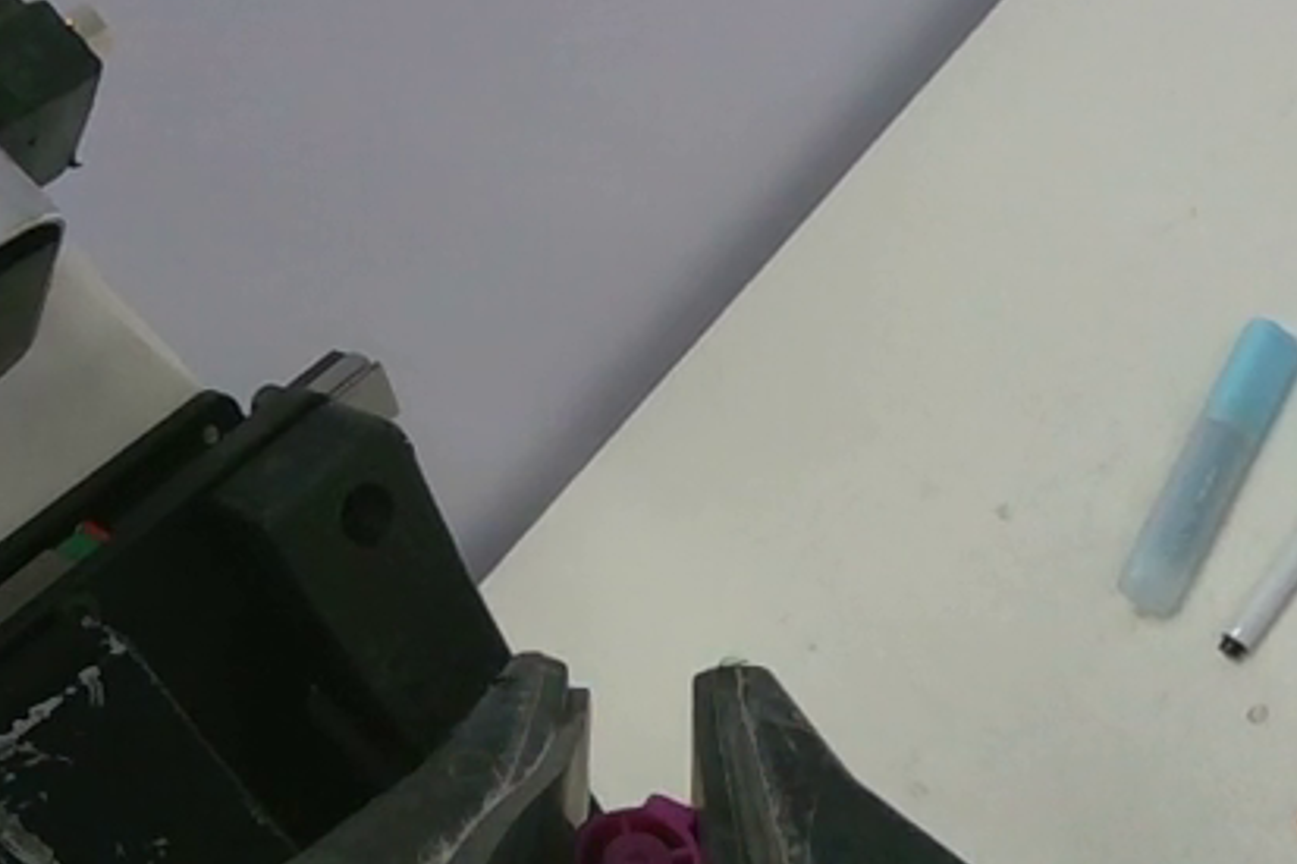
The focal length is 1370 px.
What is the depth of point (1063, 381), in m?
0.57
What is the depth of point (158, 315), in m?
0.61
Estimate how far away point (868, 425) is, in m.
0.63
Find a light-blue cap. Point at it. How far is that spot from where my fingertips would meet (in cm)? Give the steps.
Where the fingertips would meet: pixel (637, 686), depth ≈ 14.9 cm
Light-blue cap: pixel (1260, 366), depth ≈ 50.4 cm
Ahead = object depth - fingertip depth = 50.4 - 14.9 = 35.5 cm
Right of the fingertips ≈ 22.4 cm
Down from the fingertips ≈ -7.5 cm
Straight-line distance = √(ahead² + right² + down²) = √(35.5² + 22.4² + (-7.5)²) = 42.6 cm
